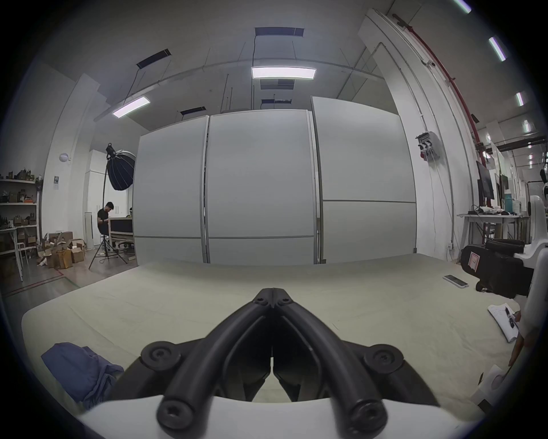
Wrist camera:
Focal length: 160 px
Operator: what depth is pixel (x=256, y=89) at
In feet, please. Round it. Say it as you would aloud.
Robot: Sixteen feet.
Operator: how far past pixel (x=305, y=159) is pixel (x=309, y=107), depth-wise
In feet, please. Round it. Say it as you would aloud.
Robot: Fifteen feet.
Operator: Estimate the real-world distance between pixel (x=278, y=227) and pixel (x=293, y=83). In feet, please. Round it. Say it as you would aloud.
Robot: Twenty feet.
